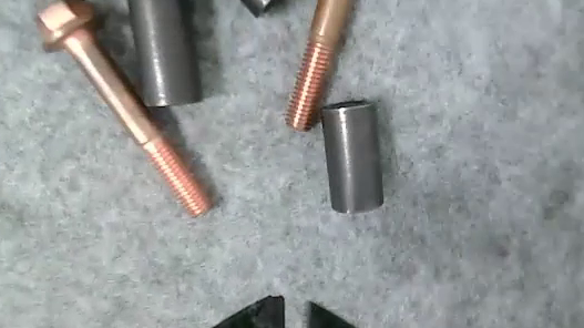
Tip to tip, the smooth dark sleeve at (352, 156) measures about 1.4 inches.
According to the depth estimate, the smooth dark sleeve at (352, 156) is 6.2 inches from the camera.
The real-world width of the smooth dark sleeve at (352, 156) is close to 0.7 inches.
